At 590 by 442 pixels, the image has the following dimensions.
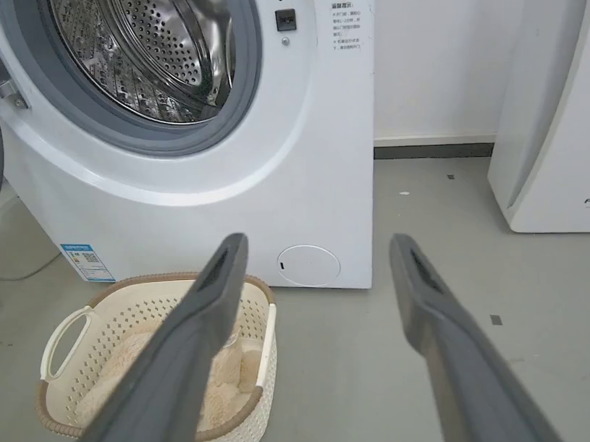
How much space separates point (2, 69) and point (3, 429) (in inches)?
22.08

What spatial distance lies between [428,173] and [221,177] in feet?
2.090

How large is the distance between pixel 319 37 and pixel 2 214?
1.198 metres

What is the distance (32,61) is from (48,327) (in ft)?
1.706

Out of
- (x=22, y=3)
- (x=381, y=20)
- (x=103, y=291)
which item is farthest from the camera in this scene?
(x=381, y=20)

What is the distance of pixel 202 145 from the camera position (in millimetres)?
525

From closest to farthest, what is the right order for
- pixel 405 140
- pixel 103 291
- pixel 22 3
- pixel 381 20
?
pixel 22 3, pixel 103 291, pixel 381 20, pixel 405 140

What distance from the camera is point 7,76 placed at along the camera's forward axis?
0.498m

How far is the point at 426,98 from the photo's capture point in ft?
2.962

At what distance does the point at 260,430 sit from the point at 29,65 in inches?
22.90

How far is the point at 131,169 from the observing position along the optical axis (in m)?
0.570

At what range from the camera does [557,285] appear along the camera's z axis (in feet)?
2.077

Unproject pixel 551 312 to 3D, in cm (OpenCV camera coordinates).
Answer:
(44.7, 15.9, 59.4)

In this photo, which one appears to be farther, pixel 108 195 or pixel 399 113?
pixel 399 113

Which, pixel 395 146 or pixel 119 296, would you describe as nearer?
pixel 119 296

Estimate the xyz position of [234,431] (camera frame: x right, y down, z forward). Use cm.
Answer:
(-6.8, 23.5, 39.6)

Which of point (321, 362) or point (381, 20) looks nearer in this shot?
point (321, 362)

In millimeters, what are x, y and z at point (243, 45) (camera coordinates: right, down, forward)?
(-61, -208, 424)

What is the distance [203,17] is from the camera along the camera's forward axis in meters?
0.747

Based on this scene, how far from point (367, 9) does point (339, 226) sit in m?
0.302

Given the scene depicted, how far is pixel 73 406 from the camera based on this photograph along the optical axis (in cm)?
46.9

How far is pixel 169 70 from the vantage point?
2.626 feet

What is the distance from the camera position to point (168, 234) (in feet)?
2.067
